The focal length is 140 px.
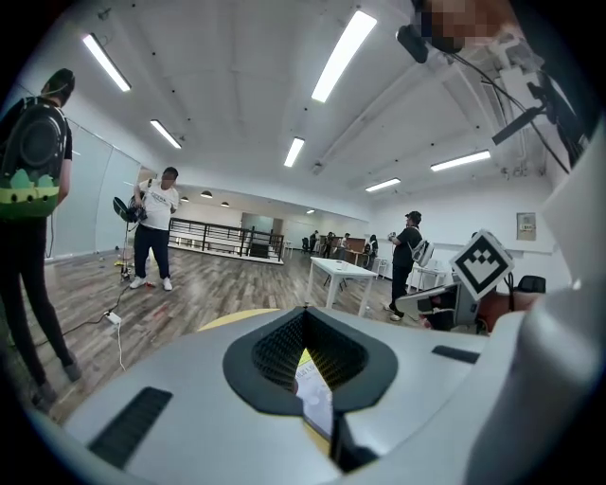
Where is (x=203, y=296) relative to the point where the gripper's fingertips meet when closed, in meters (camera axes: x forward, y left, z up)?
(1.621, 1.473, -0.764)

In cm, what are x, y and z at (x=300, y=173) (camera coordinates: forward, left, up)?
(484.3, 15.6, 234.0)

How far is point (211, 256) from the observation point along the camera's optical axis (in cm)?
395.6

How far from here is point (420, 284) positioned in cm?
351.8

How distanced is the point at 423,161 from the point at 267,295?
474.2 centimetres

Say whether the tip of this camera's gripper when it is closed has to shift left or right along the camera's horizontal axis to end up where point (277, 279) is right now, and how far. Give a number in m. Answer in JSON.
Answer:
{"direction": "left", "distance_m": 0.626}

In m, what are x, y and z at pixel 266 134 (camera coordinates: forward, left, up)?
(3.253, 1.025, 2.813)

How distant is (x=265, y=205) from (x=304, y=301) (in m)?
4.659

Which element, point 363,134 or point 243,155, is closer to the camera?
point 363,134

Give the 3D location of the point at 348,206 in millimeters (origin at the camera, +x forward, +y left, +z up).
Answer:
(5457, -1736, 1321)

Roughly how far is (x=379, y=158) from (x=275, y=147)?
299.0 cm

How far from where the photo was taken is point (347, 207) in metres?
5.442

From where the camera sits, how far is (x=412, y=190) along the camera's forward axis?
4.235 metres

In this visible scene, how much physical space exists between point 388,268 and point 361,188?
3.225 meters

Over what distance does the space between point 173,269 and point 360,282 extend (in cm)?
468.7

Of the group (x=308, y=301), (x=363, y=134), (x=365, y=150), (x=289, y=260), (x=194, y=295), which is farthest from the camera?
(x=289, y=260)

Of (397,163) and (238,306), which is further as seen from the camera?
(397,163)

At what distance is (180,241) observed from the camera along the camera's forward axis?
14.151ft

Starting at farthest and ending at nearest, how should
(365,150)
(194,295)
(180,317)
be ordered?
1. (365,150)
2. (194,295)
3. (180,317)

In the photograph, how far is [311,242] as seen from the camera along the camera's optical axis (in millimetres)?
6079

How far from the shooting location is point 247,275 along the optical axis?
10.038ft

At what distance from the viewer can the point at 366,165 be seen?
12.434 ft

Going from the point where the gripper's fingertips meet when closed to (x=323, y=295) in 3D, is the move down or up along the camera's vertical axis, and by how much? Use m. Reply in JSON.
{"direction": "down", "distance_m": 1.065}

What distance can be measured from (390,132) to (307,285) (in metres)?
3.865

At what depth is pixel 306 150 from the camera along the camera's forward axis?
147.35 inches

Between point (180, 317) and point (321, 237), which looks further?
point (321, 237)

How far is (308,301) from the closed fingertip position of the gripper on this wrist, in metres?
2.377
